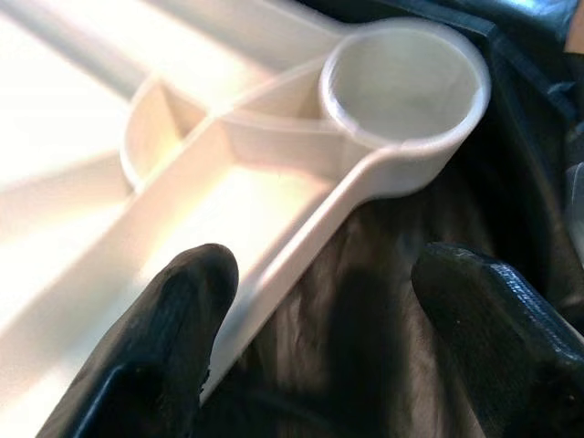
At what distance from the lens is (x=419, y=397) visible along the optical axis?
13.3 centimetres

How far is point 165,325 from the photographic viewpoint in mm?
64

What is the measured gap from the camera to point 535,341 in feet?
0.20

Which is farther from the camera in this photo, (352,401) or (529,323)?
(352,401)

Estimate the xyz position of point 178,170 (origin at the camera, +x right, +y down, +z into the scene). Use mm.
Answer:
(-46, -19, 145)

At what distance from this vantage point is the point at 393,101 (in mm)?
163

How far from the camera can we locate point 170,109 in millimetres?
167

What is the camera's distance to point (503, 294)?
0.07 metres

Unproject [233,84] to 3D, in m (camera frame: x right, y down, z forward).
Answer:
(-0.028, -0.062, 0.170)

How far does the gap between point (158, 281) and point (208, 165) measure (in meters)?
0.09

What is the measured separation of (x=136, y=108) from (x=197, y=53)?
1.68 inches

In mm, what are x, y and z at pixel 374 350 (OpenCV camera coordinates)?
(30, 49, 139)

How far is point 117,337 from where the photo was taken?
61mm

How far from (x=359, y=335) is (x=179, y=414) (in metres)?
0.09

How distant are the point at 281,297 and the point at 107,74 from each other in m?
0.14

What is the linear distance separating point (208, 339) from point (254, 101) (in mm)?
106

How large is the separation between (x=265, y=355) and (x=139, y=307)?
0.08 meters

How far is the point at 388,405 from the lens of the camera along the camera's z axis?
13.2 cm

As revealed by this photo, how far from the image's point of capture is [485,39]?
16.9cm

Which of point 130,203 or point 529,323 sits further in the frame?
point 130,203
